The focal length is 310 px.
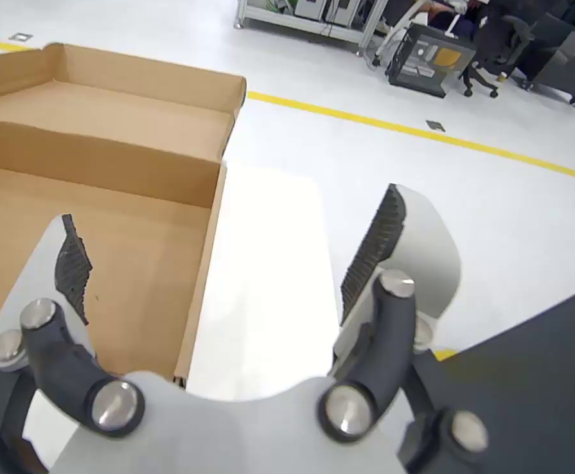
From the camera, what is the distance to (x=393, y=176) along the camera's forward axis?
5.461 ft

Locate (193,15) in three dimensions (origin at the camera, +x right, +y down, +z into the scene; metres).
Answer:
(-0.777, -1.838, 2.253)

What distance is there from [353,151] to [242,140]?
61.1cm

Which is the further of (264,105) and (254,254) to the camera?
(264,105)

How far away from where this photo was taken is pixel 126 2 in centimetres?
211.3

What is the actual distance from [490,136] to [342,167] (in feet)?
4.587

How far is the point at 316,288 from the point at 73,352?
287 millimetres

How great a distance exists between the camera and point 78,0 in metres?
1.951

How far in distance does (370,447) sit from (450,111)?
276.1 cm

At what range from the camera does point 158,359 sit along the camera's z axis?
0.253 m

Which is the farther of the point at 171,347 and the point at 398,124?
the point at 398,124

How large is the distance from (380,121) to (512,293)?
45.66 inches

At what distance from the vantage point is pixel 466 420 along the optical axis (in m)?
0.076

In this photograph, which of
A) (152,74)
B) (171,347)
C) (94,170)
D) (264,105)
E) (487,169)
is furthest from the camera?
(487,169)

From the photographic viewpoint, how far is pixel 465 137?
7.075ft

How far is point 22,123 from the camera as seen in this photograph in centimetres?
27.5

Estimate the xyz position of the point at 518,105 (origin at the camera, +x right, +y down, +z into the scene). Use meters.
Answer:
(2.054, -1.162, 2.816)

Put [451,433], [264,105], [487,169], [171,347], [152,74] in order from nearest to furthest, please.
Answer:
1. [451,433]
2. [171,347]
3. [152,74]
4. [264,105]
5. [487,169]

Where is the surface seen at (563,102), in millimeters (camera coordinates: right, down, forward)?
(2889, -1386, 3281)

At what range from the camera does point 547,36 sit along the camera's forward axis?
2.454m

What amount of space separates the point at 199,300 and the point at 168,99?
1.242 feet

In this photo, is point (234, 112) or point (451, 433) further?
point (234, 112)

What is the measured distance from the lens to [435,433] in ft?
0.247
